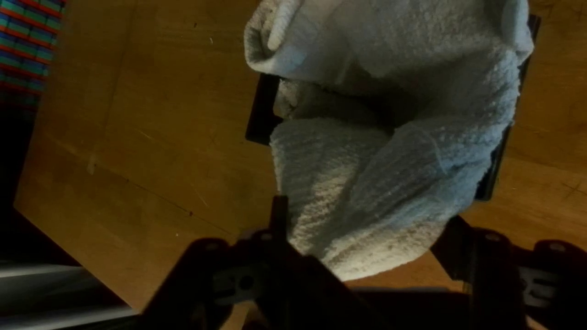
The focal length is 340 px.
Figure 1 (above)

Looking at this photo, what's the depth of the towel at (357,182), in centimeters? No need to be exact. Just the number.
15
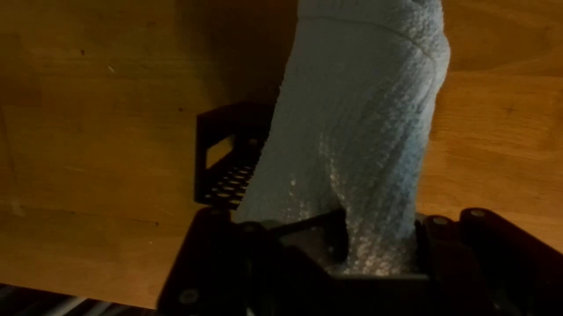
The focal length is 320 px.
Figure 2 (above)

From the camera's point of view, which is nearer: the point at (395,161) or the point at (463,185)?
point at (395,161)
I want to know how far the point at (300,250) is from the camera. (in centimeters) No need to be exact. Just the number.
10
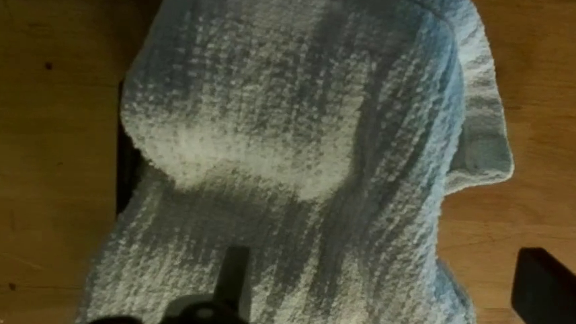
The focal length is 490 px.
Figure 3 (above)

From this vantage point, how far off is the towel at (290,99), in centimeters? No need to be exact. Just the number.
18
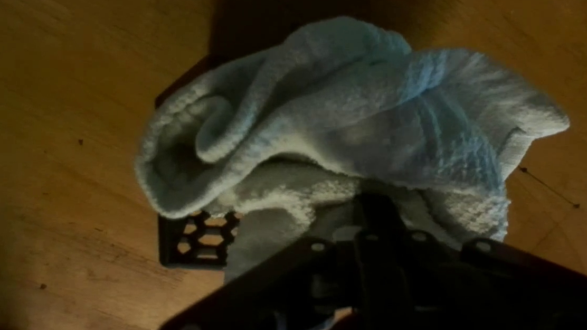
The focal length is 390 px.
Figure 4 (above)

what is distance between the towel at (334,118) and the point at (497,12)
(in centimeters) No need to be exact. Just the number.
20
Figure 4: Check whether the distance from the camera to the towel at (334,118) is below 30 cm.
yes
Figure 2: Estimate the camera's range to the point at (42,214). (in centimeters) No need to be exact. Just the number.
49
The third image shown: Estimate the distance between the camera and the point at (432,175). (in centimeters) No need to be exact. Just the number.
17
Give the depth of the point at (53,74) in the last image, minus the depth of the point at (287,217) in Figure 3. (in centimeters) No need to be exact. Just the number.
7
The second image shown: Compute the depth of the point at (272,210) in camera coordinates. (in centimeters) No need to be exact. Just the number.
14
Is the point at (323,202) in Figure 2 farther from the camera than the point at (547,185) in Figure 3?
no
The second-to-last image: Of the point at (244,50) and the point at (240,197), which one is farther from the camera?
point at (240,197)
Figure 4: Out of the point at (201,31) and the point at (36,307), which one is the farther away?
point at (36,307)
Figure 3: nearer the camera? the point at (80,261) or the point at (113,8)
point at (113,8)
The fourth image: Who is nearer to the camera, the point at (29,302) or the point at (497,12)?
point at (497,12)
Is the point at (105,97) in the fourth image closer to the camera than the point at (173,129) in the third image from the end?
yes
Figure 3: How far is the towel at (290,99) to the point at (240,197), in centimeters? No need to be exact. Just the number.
5
